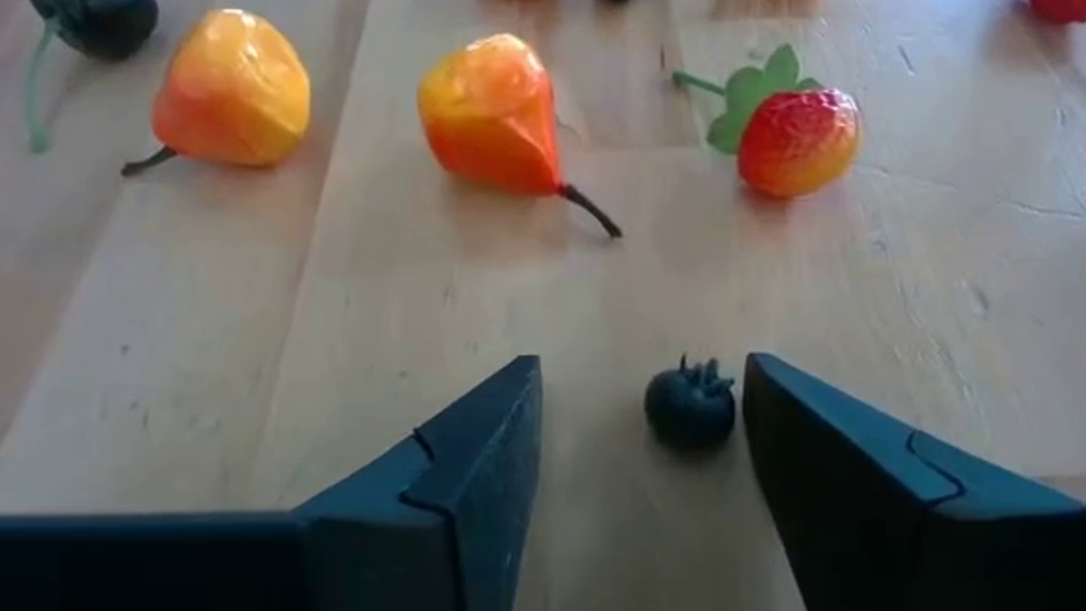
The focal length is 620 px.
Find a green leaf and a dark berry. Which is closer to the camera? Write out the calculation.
Green leaf: at (782, 68), depth ≈ 13.2 cm
Dark berry: at (690, 399), depth ≈ 10.3 cm
Compare the depths: 10.3 < 13.2
Closer to the camera: dark berry
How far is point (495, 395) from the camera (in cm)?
8.7
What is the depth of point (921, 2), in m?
0.17
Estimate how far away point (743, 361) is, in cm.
11.5
